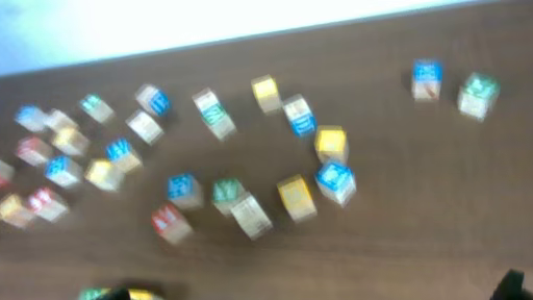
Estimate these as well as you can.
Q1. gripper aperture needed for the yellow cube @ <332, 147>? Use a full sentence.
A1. To fit around the yellow cube @ <332, 147>, the fingers should spread 0.037 m.

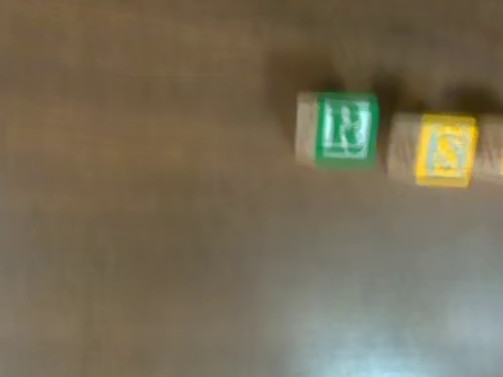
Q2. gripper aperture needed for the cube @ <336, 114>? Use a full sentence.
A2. To fit around the cube @ <336, 114>, the fingers should spread 0.041 m.

